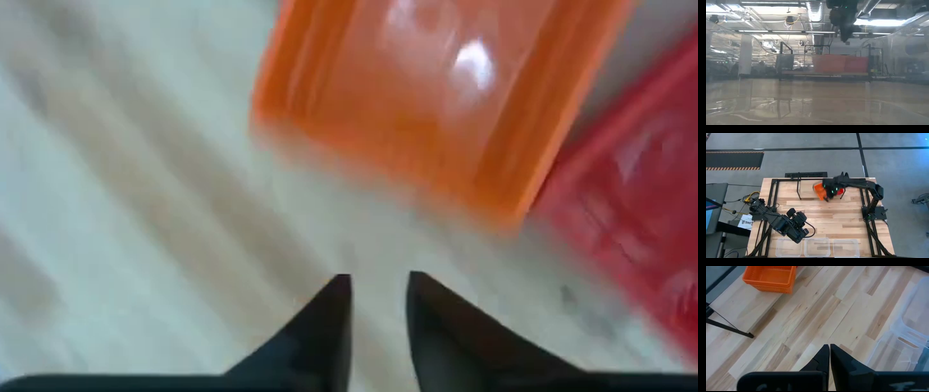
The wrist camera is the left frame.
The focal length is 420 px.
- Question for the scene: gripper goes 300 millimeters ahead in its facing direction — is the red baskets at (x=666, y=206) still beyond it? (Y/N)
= N.
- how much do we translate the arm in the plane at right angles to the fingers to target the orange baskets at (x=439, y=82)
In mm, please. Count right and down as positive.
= 47, -45
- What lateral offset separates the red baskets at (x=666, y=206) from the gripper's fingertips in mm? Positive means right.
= 183
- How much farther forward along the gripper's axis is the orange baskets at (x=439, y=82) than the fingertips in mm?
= 168
